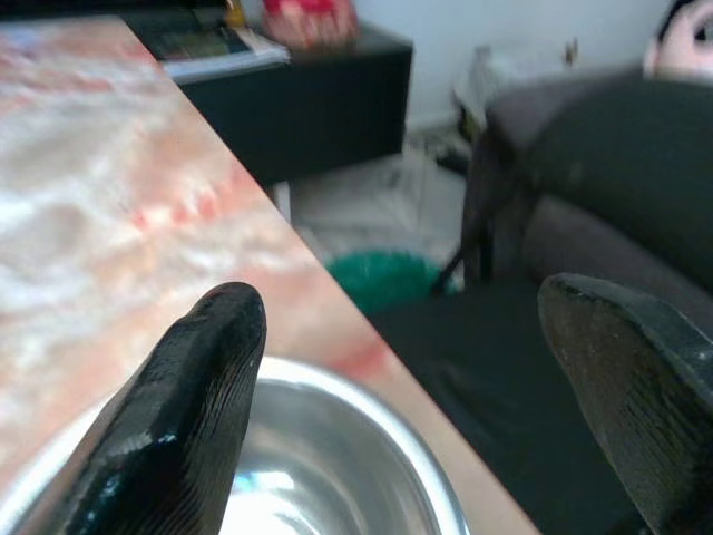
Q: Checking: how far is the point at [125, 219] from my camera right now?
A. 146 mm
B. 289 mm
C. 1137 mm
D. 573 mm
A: B
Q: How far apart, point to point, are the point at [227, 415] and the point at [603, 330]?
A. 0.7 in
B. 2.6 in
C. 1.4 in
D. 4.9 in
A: B
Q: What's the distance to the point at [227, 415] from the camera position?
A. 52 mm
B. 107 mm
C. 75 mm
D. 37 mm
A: C
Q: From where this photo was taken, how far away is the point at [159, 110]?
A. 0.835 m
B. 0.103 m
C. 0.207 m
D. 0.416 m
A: D
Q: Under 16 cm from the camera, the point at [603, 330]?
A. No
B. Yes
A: B
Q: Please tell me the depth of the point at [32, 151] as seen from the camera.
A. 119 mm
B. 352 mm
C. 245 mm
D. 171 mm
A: B
